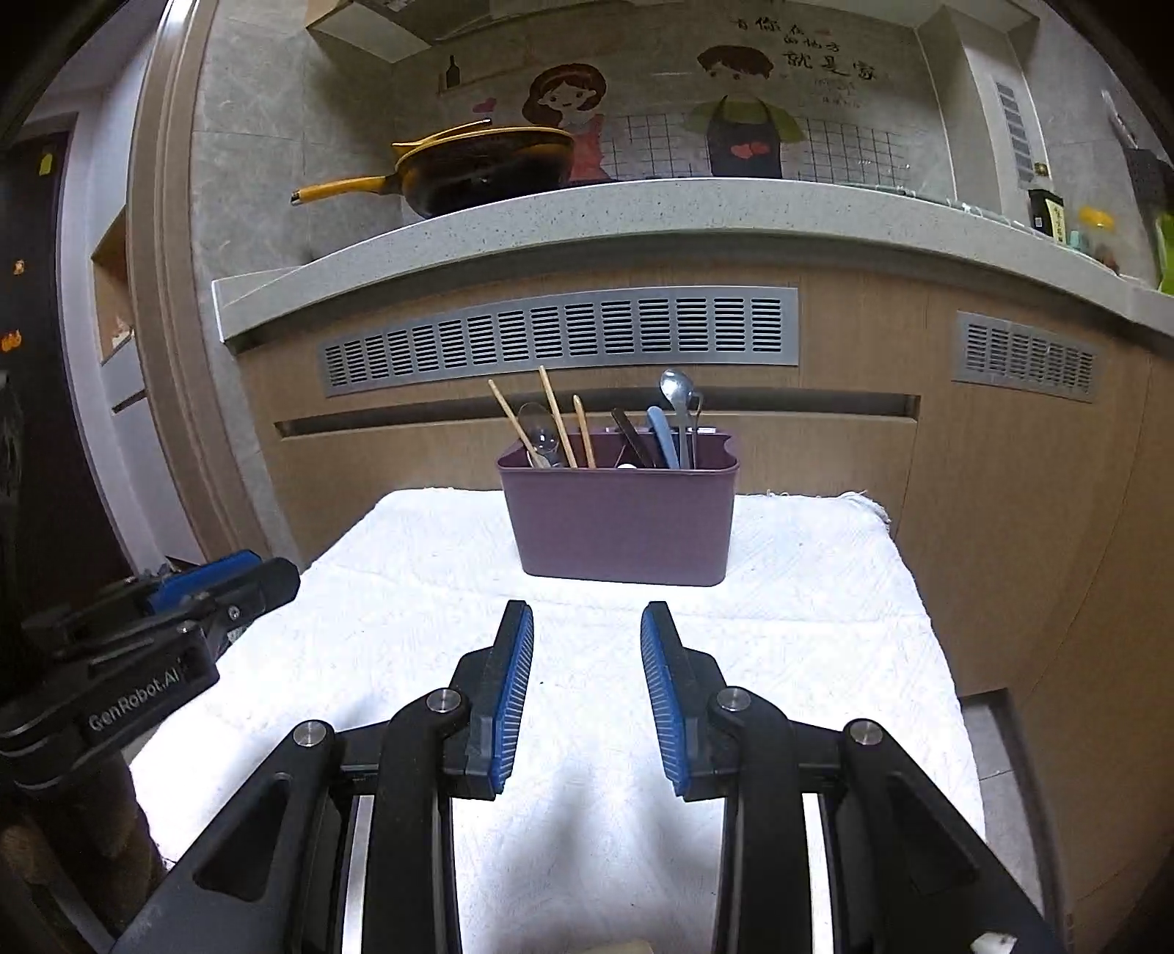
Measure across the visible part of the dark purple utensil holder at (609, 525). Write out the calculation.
Actual size ≈ 17.6 cm
Opposite edges: (508, 507), (732, 510)
Apparent size = √((732 - 508)² + (510 - 507)²) = 224 px
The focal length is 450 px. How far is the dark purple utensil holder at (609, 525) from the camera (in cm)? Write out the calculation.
Distance from the camera = focal length · actual size / apparent size = 450 · 17.6 / 224 = 35.4 cm
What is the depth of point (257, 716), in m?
0.247
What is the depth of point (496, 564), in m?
0.414
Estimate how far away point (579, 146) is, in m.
0.784
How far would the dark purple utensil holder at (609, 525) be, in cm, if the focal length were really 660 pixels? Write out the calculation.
Distance from the camera = focal length · actual size / apparent size = 660 · 17.6 / 224 = 51.9 cm
